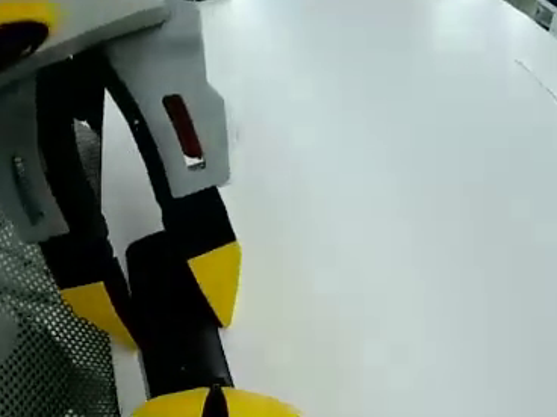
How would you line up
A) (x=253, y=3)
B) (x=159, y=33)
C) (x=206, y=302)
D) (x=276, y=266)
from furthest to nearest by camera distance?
(x=253, y=3) > (x=276, y=266) > (x=206, y=302) > (x=159, y=33)

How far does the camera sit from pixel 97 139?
0.773ft

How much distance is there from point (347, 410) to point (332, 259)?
0.259 feet

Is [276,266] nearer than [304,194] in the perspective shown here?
Yes

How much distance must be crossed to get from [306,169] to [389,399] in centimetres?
14.3

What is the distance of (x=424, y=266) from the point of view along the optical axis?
167 millimetres

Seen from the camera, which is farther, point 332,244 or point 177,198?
point 332,244

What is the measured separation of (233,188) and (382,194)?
0.094m

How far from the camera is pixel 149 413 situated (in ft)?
0.242

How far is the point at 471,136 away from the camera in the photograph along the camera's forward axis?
235 mm

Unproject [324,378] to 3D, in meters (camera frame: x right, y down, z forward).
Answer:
(0.025, 0.078, 0.133)

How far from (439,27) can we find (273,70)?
321 millimetres

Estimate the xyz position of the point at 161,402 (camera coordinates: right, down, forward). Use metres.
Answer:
(-0.035, 0.061, 0.082)

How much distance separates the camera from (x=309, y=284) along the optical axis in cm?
16.0

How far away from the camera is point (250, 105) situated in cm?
24.6

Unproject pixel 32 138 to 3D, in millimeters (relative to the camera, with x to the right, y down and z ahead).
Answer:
(-82, -27, 83)

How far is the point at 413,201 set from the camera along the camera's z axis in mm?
192

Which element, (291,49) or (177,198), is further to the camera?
(291,49)

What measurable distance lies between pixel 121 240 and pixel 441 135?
0.249 metres

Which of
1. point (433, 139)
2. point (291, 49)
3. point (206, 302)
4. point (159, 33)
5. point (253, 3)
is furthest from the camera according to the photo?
point (253, 3)

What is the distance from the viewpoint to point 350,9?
39.3cm

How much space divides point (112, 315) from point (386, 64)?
1.061 ft

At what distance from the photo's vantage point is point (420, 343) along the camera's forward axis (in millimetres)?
142
